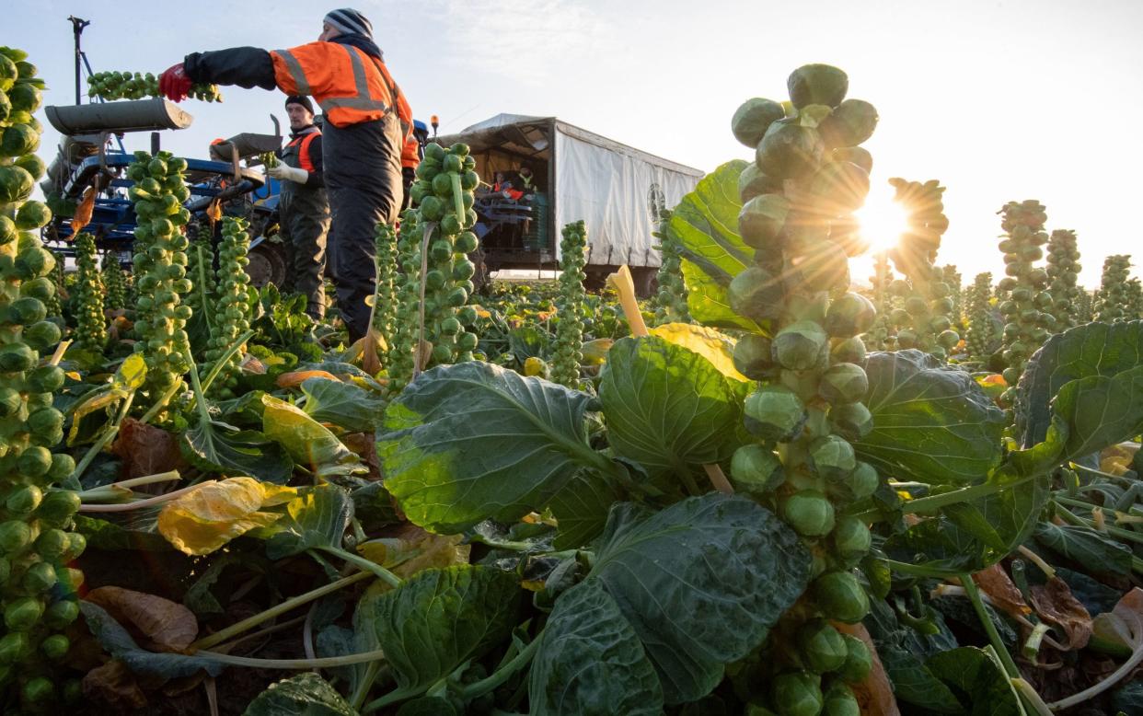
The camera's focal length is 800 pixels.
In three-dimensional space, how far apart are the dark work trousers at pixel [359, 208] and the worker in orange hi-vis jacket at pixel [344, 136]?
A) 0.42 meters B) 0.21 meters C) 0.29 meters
A) 0.42 meters
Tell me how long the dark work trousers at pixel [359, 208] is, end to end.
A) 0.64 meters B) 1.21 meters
B) 1.21 meters
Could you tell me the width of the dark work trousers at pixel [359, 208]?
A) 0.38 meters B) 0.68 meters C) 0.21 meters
A) 0.38 meters
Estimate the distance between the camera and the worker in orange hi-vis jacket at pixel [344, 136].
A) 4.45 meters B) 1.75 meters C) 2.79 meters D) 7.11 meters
A) 4.45 meters
